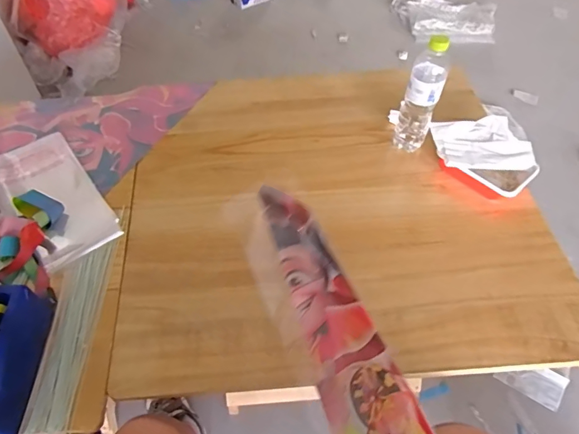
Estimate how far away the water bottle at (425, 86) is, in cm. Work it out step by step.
Endpoints: (441, 35), (405, 151)
Actual size ≈ 24.2 cm
Size in pixels = sqrt((441 - 405)^2 + (151 - 35)^2) = 121 px
Focal length ≈ 430 px
Distance from the camera = focal length * actual size / size in pixels = 430 * 24.2 / 121 = 86.0 cm
